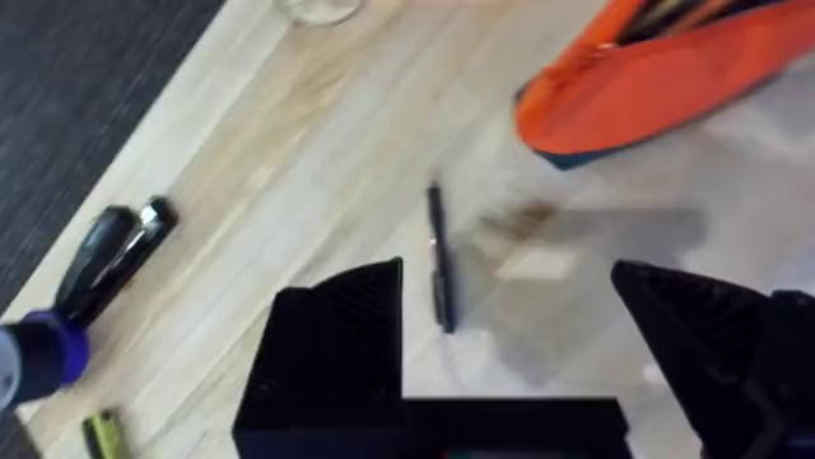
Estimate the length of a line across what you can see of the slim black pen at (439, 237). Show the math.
True span ~ 13.3 cm
Opposite edges: (435, 181), (447, 333)
Span in the image = sqrt((447 - 435)**2 + (333 - 181)**2) = 152 px
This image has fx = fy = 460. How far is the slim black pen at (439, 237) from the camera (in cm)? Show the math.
Distance = focal length * true span / span in the image = 460 * 13.3 / 152 = 40.2 cm
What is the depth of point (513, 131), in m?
0.396
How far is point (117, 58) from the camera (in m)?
1.802
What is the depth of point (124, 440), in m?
0.524
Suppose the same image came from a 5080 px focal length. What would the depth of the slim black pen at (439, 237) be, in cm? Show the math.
Distance = focal length * true span / span in the image = 5080 * 13.3 / 152 = 444.5 cm
